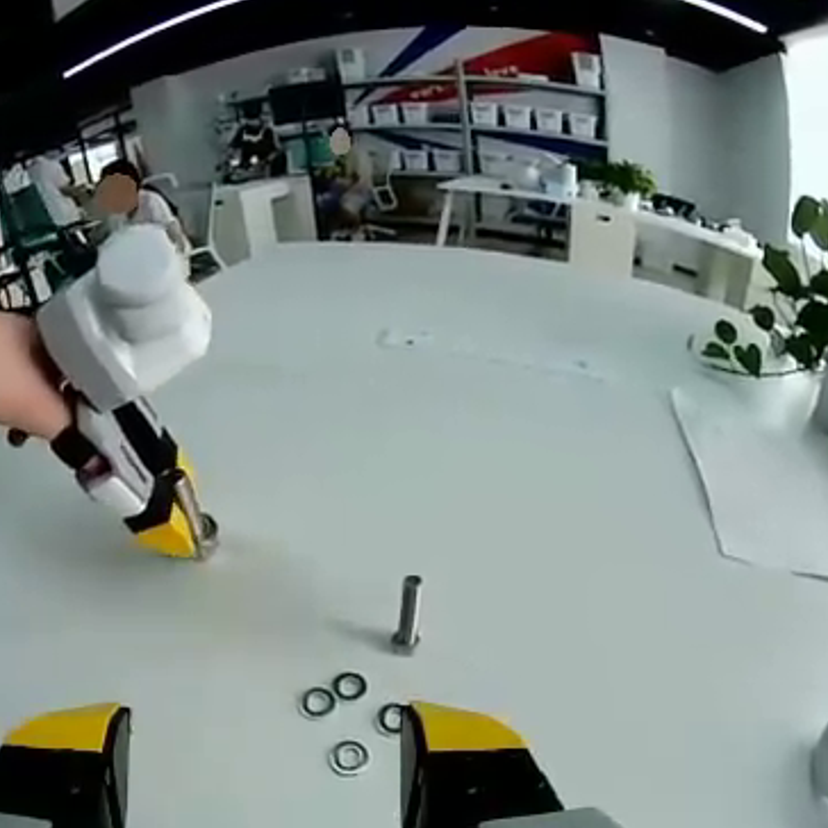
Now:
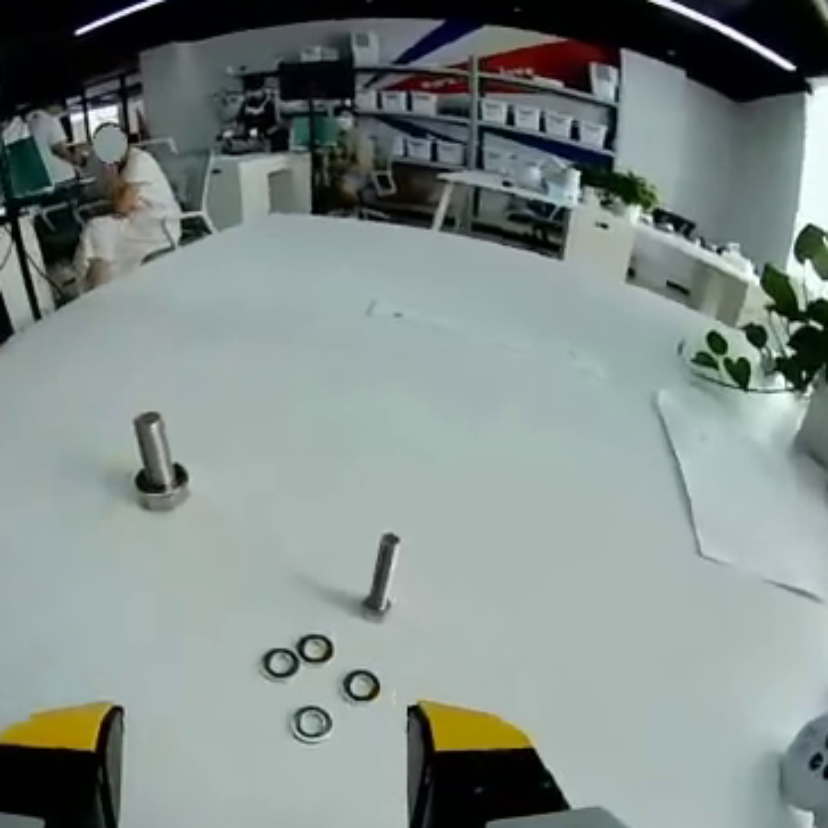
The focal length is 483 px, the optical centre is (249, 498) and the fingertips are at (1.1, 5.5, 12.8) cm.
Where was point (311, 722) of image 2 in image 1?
[349, 756]
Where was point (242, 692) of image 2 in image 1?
[279, 731]
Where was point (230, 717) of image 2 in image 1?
[270, 756]
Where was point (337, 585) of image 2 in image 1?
[366, 624]
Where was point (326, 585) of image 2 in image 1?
[355, 625]
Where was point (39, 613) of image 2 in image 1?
[81, 667]
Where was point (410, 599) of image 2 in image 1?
[436, 632]
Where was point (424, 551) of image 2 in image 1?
[447, 583]
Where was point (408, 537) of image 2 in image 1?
[430, 575]
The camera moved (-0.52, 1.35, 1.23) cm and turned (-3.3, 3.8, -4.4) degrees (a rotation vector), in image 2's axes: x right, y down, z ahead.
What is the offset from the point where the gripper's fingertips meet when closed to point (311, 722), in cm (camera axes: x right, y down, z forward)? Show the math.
Match in image 1: (349, 756)
Lens distortion: too large to triangulate
Estimated depth: about 21.7 cm
Right of the camera: about 3.0 cm
Down from the camera: about 11.0 cm
From the fingertips = (right, down, depth) - fingertips = (3.0, 11.0, 21.7) - (1.1, 5.5, 12.8) = (1.9, 5.5, 8.9) cm
Is that point where the fingertips would close? no
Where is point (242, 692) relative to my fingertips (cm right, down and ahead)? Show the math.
Match in image 1: (279, 731)
Lens distortion: too large to triangulate
Estimated depth: about 23.2 cm
Right of the camera: about -0.4 cm
Down from the camera: about 9.9 cm
From the fingertips = (right, down, depth) - fingertips = (-0.4, 9.9, 23.2) - (1.1, 5.5, 12.8) = (-1.5, 4.4, 10.4) cm
Is that point where the fingertips would close? no
